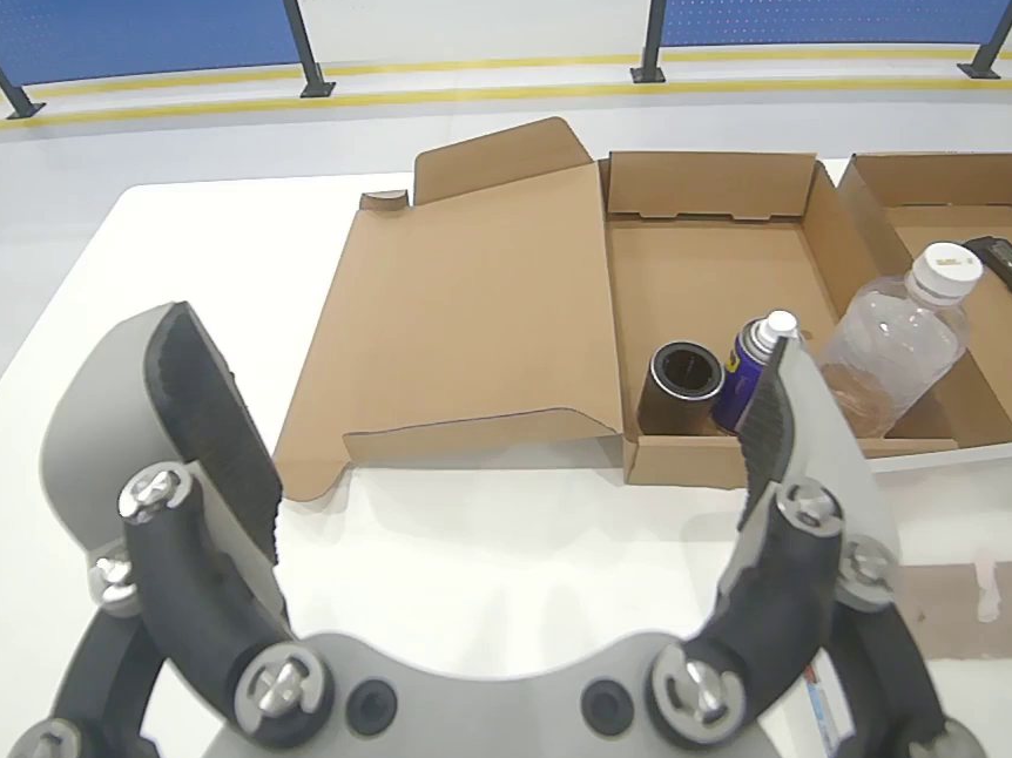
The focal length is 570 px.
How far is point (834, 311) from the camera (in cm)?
50.3
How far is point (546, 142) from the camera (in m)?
0.564
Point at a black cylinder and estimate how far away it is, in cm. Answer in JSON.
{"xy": [685, 374], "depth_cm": 40.6}
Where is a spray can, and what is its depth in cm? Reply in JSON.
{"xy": [753, 344], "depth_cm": 36.6}
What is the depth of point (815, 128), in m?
2.095
